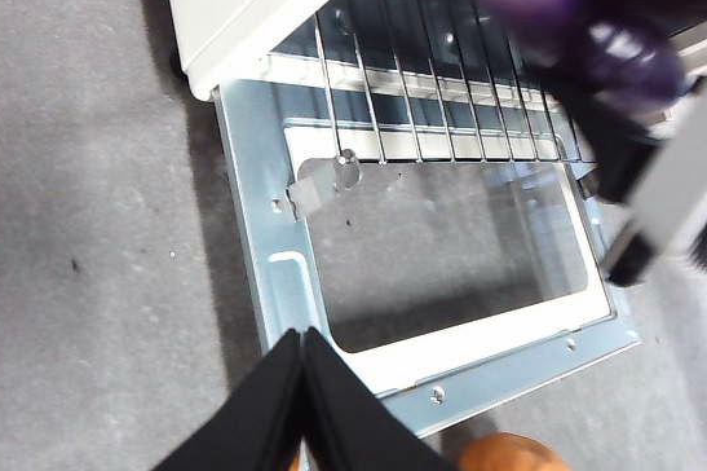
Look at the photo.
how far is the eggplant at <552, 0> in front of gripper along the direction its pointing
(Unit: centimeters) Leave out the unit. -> 17
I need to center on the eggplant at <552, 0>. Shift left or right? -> right
